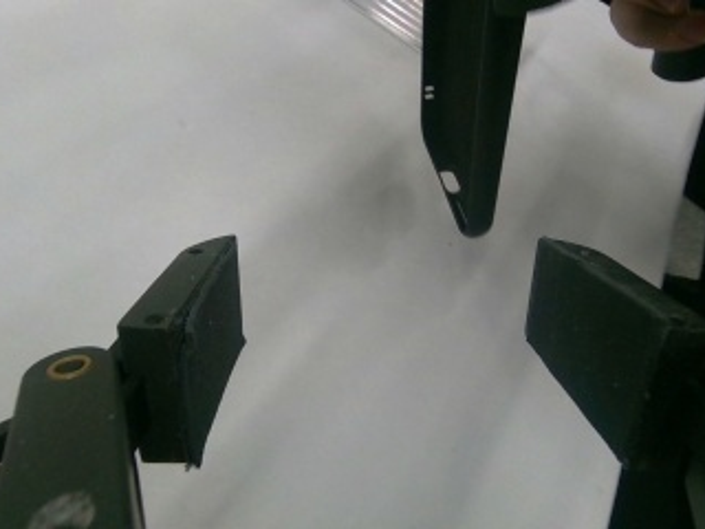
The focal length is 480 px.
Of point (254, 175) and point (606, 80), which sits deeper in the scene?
point (606, 80)
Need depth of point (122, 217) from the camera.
0.186 metres
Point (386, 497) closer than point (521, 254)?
yep
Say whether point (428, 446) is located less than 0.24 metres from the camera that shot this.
yep
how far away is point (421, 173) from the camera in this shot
0.255 metres
